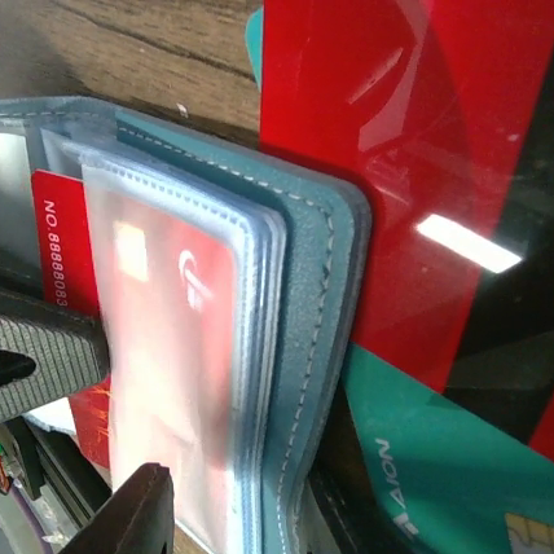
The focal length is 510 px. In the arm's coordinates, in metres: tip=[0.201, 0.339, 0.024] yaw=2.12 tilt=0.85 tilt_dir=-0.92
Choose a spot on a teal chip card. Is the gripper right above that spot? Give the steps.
Teal chip card: at (452, 505)
Going straight down, the gripper lands at: (240, 490)
Error right in the image ≈ 0.033 m
Error up in the image ≈ 0.017 m, ignoring height (the point only appears below the landing spot because of the viewpoint)
Image right, in the arm's axes = (cos(yaw), sin(yaw)) = (cos(2.12), sin(2.12)) = (-0.522, 0.853)
Image up, in the arm's axes = (-sin(yaw), cos(yaw)) = (-0.853, -0.522)
Move = error right × image right + error up × image up = 0.033 × (-0.522, 0.853) + 0.017 × (-0.853, -0.522) = (-0.032, 0.019) m
New position = tip + move = (0.201, 0.339) + (-0.032, 0.019) = (0.169, 0.358) m
Length of the move = √((-0.032)² + 0.019²) = 0.037 m
Lined up (within 0.02 m)? 0.037 ≥ 0.02, so no
